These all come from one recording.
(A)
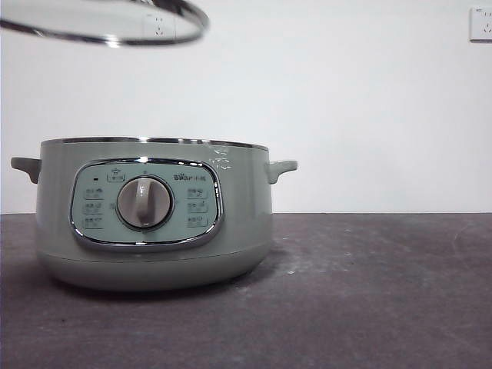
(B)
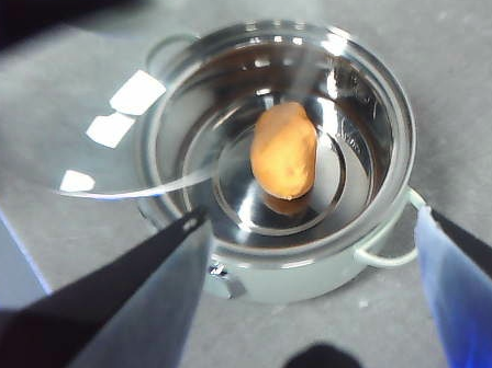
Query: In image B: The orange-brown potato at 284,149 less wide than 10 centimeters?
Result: yes
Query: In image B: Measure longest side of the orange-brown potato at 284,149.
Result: 8.8 centimeters
